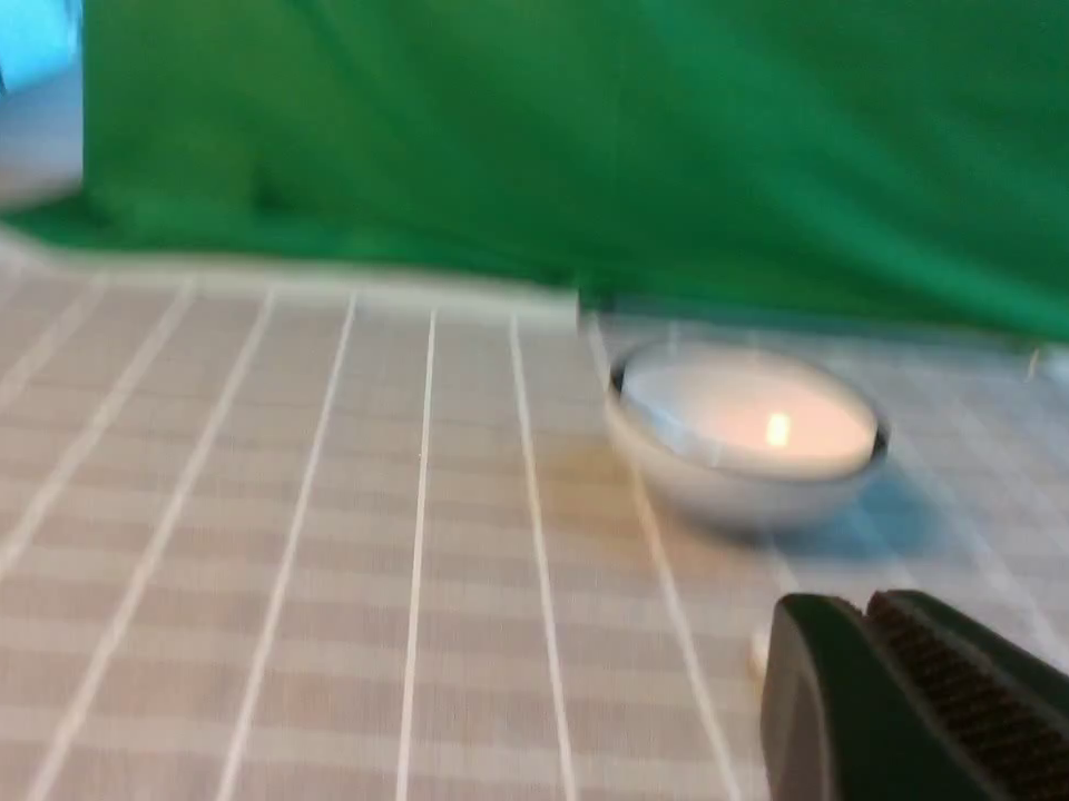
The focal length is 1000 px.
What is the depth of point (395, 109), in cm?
60.5
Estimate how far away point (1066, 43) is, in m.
0.590
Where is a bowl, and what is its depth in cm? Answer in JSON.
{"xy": [749, 435], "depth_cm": 44.7}
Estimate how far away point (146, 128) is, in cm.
61.3
